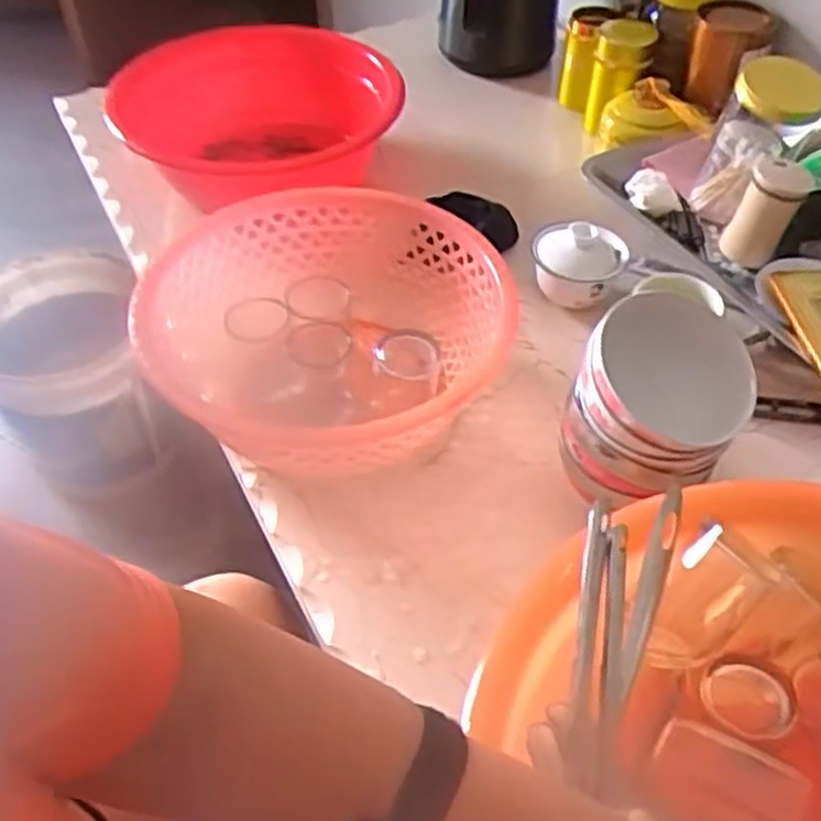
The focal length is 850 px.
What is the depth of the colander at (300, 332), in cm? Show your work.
Edge pixels: (127, 325), (519, 325)
Physical span ≈ 32.0 cm
Span in pixels = 519 − 127 = 392 px
Depth = focal length × physical span / span in pixels = 850 × 32.0 / 392 = 69.4 cm
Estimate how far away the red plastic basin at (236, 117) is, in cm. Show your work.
Edge pixels: (110, 129), (403, 78)
Physical span ≈ 31.8 cm
Span in pixels = √((403 − 110)² + (129 − 78)²) = 297 px
Depth = focal length × physical span / span in pixels = 850 × 31.8 / 297 = 91.0 cm
